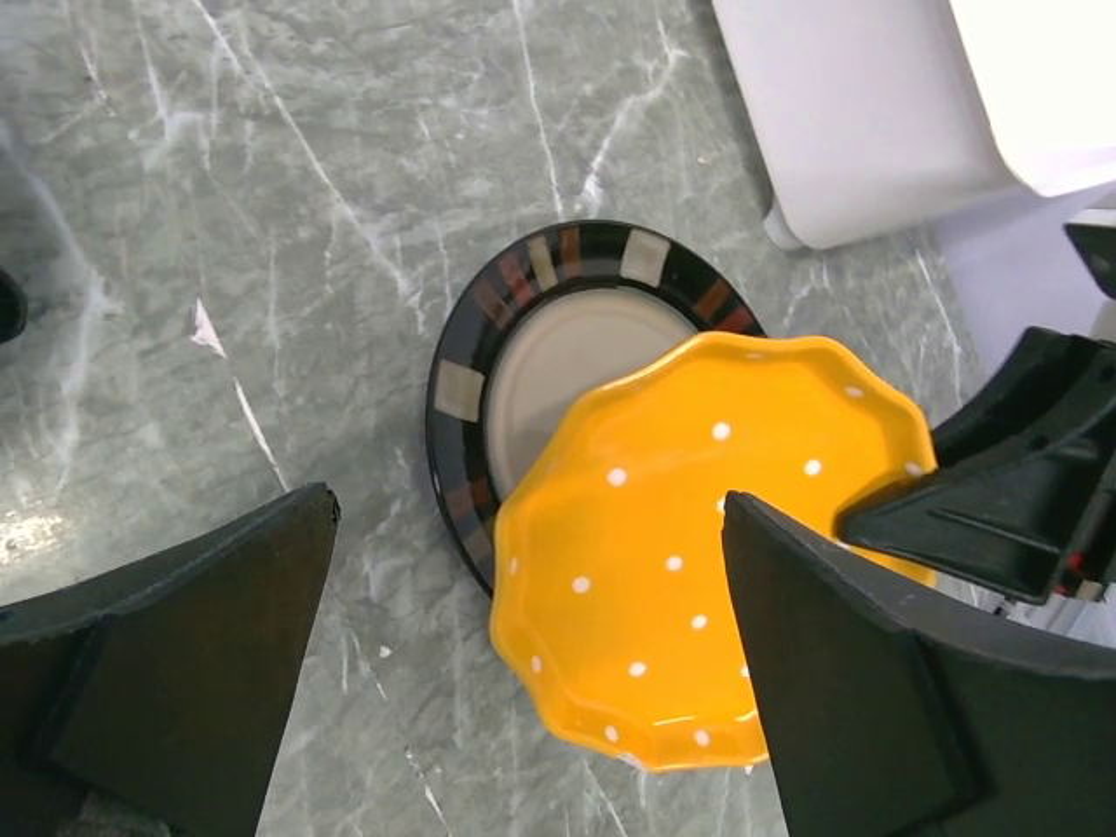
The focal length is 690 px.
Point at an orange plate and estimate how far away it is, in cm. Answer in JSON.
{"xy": [614, 623], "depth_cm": 28.5}
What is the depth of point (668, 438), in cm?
26.7
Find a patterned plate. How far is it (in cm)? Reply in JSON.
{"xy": [560, 260], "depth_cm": 34.1}
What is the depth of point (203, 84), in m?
0.302
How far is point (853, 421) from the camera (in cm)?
27.9
